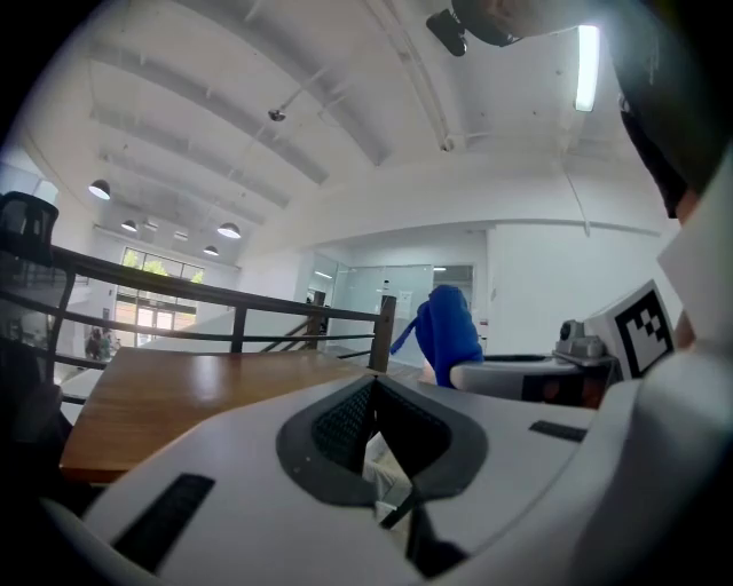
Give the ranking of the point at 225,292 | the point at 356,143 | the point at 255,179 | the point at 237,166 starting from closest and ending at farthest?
1. the point at 225,292
2. the point at 356,143
3. the point at 237,166
4. the point at 255,179

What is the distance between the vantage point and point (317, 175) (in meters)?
3.150

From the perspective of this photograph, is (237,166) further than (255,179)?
No

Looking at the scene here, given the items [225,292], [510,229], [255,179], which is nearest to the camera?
[225,292]

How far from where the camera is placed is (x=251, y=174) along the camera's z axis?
287.9 cm

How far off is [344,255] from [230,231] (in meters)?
2.833

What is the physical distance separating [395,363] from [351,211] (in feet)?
10.237

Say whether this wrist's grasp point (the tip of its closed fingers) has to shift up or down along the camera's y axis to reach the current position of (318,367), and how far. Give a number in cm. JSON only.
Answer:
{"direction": "down", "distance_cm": 30.0}

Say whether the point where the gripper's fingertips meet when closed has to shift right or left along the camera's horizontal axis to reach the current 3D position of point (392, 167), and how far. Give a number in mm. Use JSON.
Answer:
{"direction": "right", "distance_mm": 370}

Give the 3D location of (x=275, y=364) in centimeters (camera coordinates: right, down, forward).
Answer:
(-40.7, 31.9, 67.2)

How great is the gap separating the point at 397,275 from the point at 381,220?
2.018m

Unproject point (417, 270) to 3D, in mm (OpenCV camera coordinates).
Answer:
(1138, -495, 3930)

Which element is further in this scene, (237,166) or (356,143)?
(237,166)

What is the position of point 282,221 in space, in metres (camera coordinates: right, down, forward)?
(-2.237, -1.832, 4.042)

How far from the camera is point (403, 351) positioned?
3.695m

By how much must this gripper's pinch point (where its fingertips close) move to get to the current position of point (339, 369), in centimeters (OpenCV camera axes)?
(-14.7, 31.8, 67.4)

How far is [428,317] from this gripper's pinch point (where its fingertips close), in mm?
71

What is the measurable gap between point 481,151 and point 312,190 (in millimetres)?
3375

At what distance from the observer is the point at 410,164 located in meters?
2.230

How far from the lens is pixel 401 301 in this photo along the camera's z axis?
3.983 meters

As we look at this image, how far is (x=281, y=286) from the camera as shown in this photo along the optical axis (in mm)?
3788

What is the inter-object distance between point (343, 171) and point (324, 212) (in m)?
0.928

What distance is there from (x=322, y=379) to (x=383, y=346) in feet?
4.721

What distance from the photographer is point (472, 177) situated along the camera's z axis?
1.687 meters

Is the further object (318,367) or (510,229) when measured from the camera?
(510,229)

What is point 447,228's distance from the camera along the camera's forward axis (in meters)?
1.882

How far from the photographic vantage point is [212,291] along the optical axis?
0.619 m
